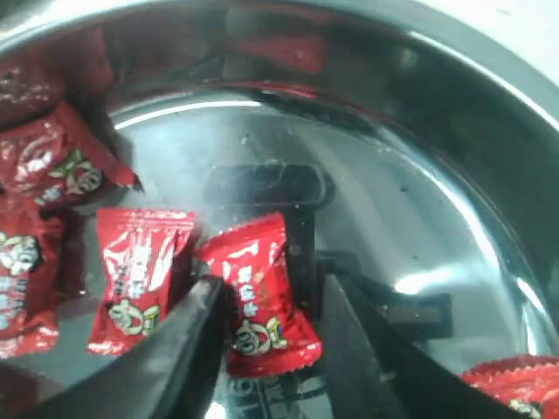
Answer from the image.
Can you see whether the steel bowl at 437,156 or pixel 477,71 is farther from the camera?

The steel bowl at 437,156

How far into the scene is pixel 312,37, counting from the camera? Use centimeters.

Roughly 10.7 centimeters

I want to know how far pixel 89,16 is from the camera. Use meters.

Roughly 0.101 meters

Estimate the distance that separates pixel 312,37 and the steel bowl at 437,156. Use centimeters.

Roughly 5.1 centimeters

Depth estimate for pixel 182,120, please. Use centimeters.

Roughly 13.1 centimeters

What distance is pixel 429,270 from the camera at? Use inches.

Roughly 5.1 inches

